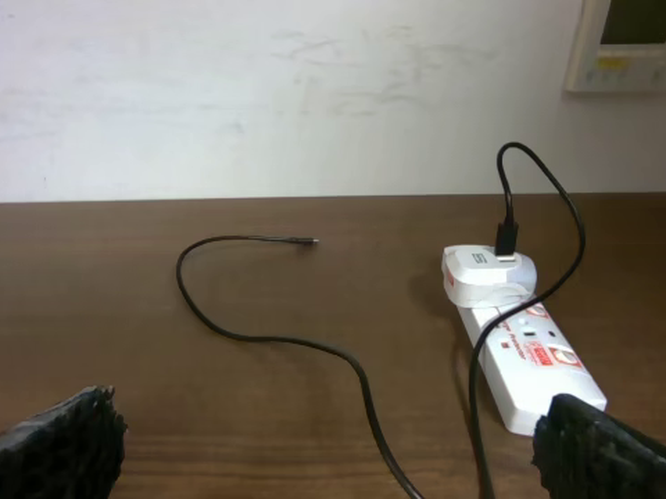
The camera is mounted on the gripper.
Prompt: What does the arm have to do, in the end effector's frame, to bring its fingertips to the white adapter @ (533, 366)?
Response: 135 mm right, then 129 mm down, then 174 mm forward

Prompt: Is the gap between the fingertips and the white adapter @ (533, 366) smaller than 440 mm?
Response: Yes

